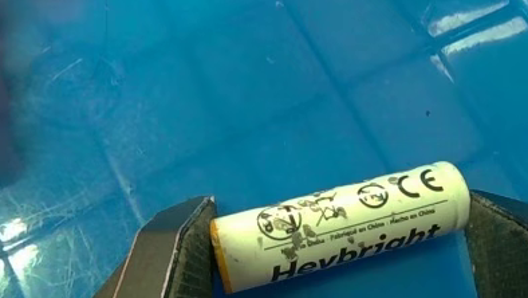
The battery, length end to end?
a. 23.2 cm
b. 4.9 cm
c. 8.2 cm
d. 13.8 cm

b

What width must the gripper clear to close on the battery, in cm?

1.4 cm

